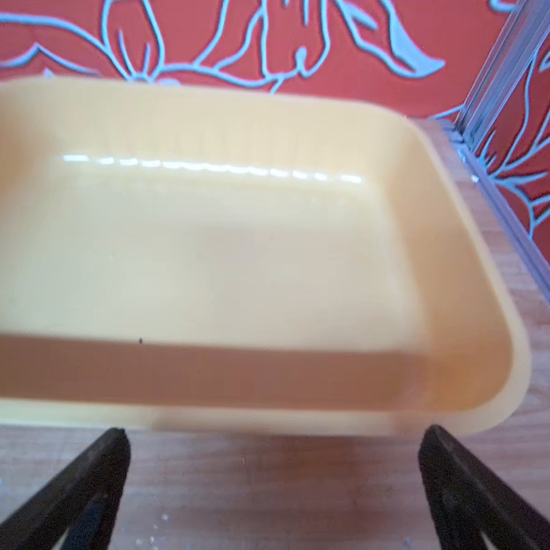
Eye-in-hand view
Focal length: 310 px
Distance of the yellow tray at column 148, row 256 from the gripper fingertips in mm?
About 187 millimetres.

